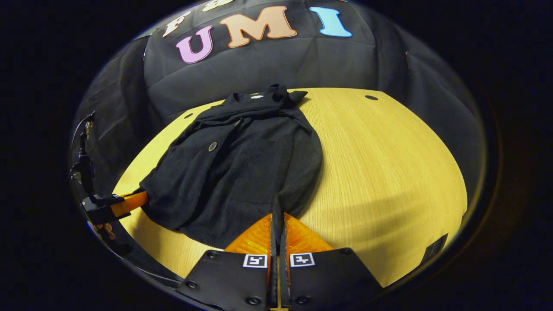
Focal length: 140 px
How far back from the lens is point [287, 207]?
154 millimeters from the camera.
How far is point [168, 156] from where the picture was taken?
Maybe 286 millimeters.
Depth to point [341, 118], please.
Point [341, 118] sits about 288 millimeters away.
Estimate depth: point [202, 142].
286 millimeters from the camera.
